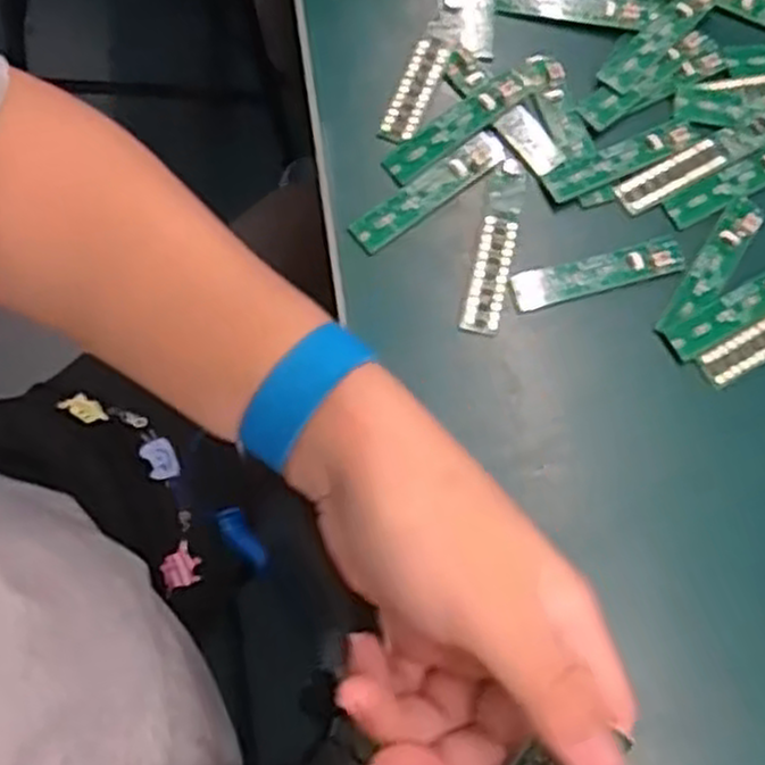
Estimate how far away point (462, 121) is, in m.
0.430
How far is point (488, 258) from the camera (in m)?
0.408
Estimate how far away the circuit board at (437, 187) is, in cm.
42.1
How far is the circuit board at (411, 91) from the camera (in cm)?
43.8
